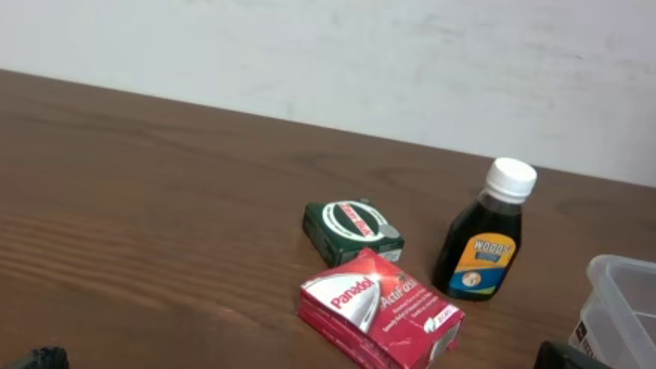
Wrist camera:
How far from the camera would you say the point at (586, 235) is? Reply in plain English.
It's about 19.8 in away.
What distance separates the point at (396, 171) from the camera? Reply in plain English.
Around 21.6 in.
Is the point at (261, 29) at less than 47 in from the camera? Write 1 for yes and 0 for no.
1
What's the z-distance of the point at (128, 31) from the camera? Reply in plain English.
Approximately 22.5 in.
